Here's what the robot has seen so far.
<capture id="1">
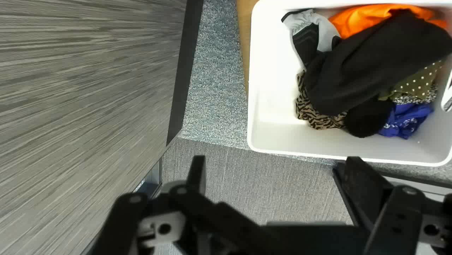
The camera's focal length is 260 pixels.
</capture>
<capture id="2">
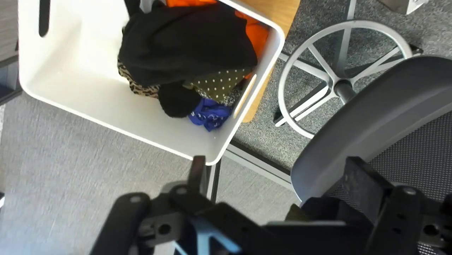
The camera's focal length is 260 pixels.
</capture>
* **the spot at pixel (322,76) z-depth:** 118 cm
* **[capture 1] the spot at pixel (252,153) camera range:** 153 cm
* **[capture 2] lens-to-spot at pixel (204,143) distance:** 57 cm
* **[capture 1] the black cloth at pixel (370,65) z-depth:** 50 cm
